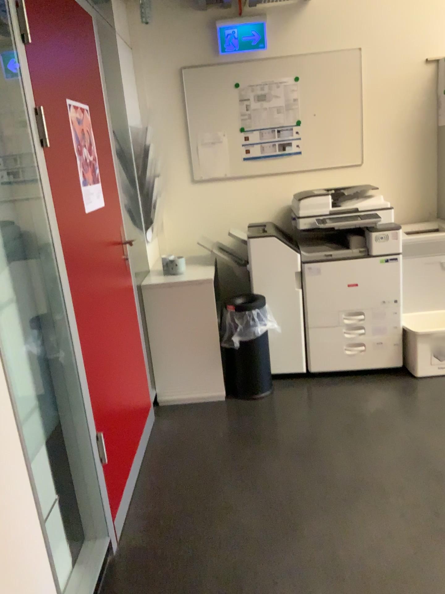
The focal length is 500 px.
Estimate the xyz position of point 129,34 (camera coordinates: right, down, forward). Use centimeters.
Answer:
(-58, -162, 314)

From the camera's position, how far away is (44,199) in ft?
5.07

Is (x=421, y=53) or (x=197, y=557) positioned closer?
(x=197, y=557)

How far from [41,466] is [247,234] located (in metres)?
2.21

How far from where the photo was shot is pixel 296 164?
11.5 feet

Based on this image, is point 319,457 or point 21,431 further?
point 319,457

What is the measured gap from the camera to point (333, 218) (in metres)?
3.18

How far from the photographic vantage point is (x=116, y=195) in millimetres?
2400

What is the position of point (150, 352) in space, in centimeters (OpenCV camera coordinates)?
(-42, 37, 295)

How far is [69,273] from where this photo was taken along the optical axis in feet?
5.68

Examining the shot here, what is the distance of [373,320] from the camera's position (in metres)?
3.06

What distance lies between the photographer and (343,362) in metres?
3.15

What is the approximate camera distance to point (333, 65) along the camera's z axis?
10.9ft

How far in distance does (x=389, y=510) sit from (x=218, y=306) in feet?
5.48

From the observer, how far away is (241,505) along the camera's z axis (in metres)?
2.09

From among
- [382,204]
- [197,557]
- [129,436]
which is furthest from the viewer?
[382,204]

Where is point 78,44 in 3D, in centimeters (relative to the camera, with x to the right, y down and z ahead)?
(-59, -101, 204)

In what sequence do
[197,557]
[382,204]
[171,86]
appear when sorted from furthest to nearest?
[171,86]
[382,204]
[197,557]

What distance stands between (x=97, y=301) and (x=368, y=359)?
1.83 m

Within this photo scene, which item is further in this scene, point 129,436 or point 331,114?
point 331,114

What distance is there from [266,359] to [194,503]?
1075mm

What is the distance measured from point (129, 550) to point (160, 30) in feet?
10.1

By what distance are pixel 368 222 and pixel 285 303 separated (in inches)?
28.4
